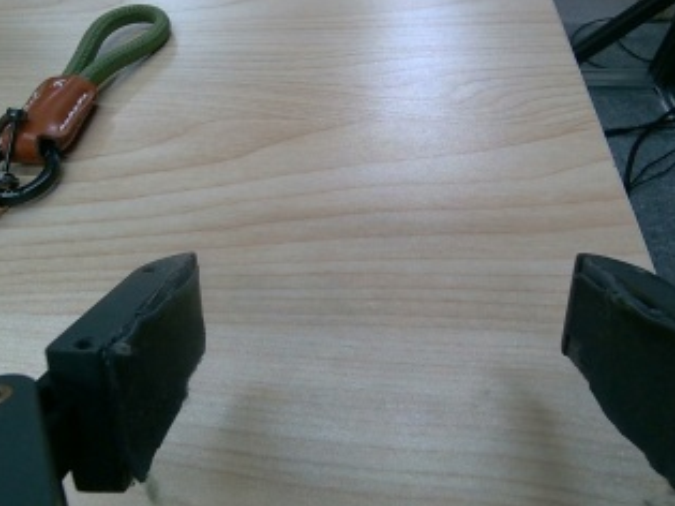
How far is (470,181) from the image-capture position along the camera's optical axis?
151 millimetres

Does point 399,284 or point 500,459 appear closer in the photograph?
point 500,459

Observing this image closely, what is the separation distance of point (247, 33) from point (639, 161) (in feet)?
3.643

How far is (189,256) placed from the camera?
3.68 inches

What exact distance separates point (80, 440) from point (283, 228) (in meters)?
0.087

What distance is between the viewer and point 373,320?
123 mm

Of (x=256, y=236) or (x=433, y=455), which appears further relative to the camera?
(x=256, y=236)

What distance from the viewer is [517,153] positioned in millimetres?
157

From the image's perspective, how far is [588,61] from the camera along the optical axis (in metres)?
1.241

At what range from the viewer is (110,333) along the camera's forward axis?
2.61 inches

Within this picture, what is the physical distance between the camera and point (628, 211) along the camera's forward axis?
0.140 meters

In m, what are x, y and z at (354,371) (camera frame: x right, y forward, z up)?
(0.004, 0.115, -0.029)

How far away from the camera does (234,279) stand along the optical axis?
133 millimetres

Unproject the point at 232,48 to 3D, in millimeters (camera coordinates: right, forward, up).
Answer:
(-46, 207, 91)

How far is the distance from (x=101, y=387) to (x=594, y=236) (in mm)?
131

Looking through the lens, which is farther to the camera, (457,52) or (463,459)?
(457,52)

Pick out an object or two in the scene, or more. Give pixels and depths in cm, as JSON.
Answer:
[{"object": "keychain", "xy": [54, 108], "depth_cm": 16.6}]

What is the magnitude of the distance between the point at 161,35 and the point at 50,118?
0.070 m
